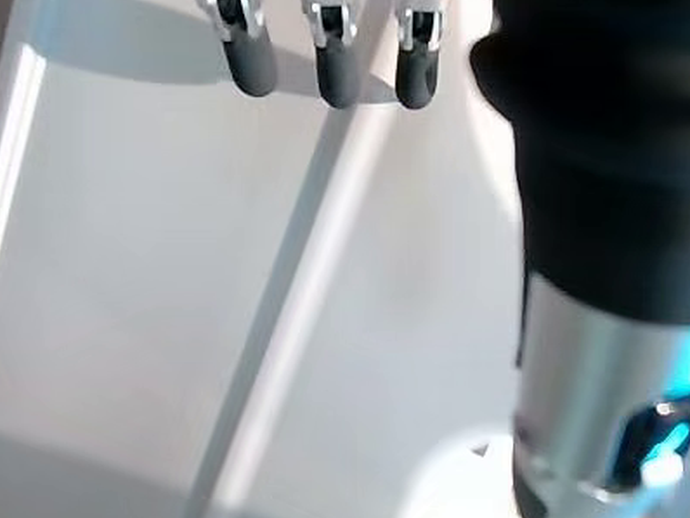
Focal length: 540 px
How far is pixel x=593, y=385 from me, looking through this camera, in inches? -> 2.7 inches
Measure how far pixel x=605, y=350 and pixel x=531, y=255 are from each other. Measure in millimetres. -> 15 millimetres
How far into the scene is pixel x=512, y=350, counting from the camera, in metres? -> 0.175 metres
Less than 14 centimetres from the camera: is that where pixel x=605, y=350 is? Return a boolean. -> True
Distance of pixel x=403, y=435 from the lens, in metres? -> 0.187 metres
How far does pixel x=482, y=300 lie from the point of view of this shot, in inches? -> 6.9 inches
